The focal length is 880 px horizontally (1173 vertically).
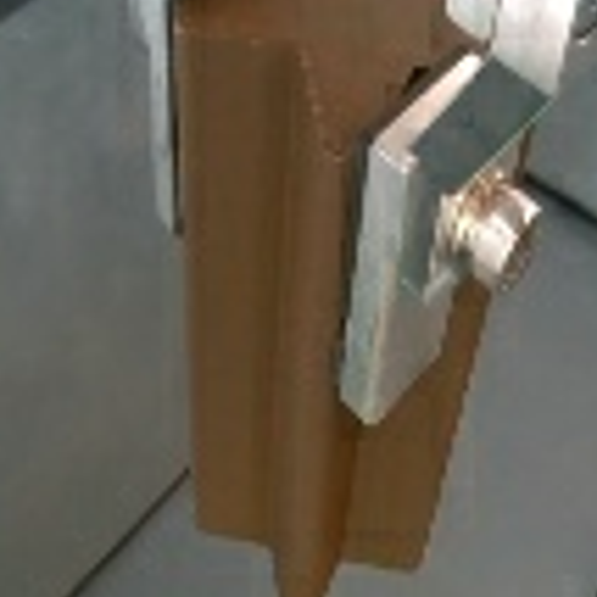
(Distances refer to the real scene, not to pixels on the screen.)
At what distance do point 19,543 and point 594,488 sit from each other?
12.64 inches

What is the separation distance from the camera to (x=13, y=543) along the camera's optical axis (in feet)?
1.415

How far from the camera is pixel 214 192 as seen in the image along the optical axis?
142 mm

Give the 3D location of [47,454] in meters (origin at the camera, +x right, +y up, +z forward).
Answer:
(-0.132, -0.061, 0.447)

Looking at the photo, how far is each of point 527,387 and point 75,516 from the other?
280 millimetres

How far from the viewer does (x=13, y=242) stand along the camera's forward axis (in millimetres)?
450

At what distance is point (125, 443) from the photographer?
0.475m

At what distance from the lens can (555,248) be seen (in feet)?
2.042

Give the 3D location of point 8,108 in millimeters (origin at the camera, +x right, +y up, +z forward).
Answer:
(-151, 74, 457)

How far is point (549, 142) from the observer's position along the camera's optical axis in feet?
2.129

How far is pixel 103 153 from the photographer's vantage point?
1.595 ft

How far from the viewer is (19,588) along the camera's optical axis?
1.413 ft

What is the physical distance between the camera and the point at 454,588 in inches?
18.31

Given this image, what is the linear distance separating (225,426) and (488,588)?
33.6cm

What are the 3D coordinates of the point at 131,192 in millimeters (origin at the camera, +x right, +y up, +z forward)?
(-94, 44, 493)
